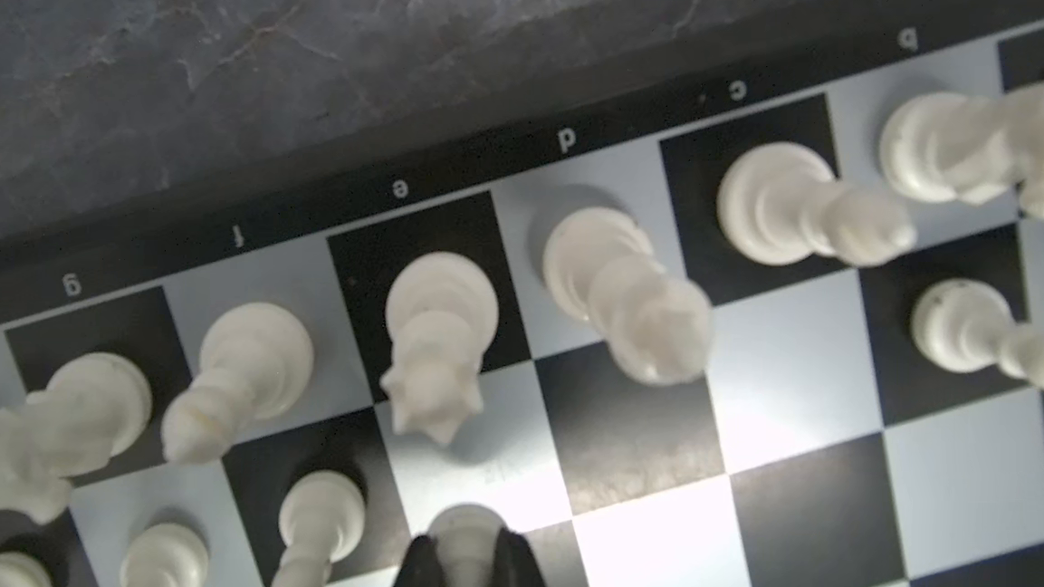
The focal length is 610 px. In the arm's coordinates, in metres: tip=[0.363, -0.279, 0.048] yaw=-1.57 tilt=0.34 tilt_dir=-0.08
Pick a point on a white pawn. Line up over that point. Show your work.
White pawn: at (968, 333)
Going straight down, the gripper lands at: (466, 564)
Gap right in the image ~ 0.089 m
Gap up in the image ~ 0.028 m
Image right, in the arm's axes = (cos(yaw), sin(yaw)) = (cos(-1.57), sin(-1.57)) = (0.001, -1.000)
Image up, in the arm's axes = (-sin(yaw), cos(yaw)) = (1.000, 0.001)
Move = gap right * image right + gap up * image up = 0.089 * (0.001, -1.000) + 0.028 * (1.000, 0.001) = (0.028, -0.089) m
New position = tip + move = (0.363, -0.279) + (0.028, -0.089) = (0.391, -0.368) m
Distance to move = sqrt(0.028**2 + (-0.089)**2) = 0.093 m
Lined up already (within 0.02 m)? 0.093 >= 0.02, so no
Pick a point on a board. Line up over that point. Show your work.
Board: at (853, 545)
Going straight down, the gripper lands at: (466, 564)
Gap right in the image ~ 0.078 m
Gap up in the image ~ -0.015 m (measured parallel to the ground, though from here the point appears above the landing spot)
Image right, in the arm's axes = (cos(yaw), sin(yaw)) = (cos(-1.57), sin(-1.57)) = (0.001, -1.000)
Image up, in the arm's axes = (-sin(yaw), cos(yaw)) = (1.000, 0.001)
Move = gap right * image right + gap up * image up = 0.078 * (0.001, -1.000) + (-0.015) * (1.000, 0.001) = (-0.015, -0.078) m
New position = tip + move = (0.363, -0.279) + (-0.015, -0.078) = (0.348, -0.357) m
Distance to move = sqrt((-0.015)**2 + (-0.078)**2) = 0.079 m
Lined up already (within 0.02 m)? 0.079 >= 0.02, so no
